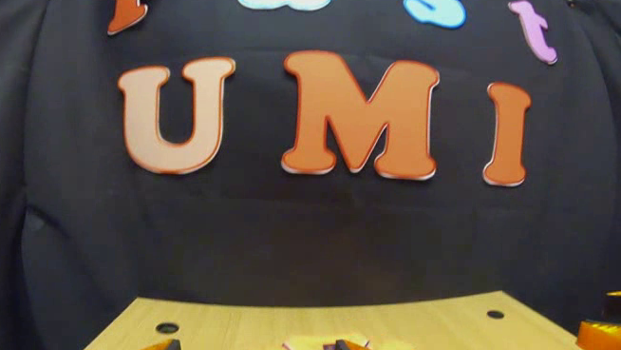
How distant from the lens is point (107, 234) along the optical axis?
640 millimetres

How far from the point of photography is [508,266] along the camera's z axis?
0.70 m

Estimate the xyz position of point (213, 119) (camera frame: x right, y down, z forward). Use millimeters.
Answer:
(-216, -149, 658)

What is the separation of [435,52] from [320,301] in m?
0.79

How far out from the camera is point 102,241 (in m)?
0.63

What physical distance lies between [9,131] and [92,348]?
63.7 centimetres

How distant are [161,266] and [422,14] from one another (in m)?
1.02

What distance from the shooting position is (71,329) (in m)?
0.53

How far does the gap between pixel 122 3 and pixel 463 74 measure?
0.95 m

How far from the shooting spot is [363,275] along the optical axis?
71.7cm

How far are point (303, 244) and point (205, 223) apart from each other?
9.44 inches

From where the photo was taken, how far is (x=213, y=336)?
0.52 m

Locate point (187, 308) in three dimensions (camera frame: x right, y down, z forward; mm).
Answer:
(-300, 376, 642)

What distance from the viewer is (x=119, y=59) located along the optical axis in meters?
0.62

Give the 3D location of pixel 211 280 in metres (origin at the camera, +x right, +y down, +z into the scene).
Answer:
(-0.243, 0.295, 0.682)

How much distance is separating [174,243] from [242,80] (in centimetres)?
47.2

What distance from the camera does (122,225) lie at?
653 mm

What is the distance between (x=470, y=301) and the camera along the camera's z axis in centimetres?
70.5
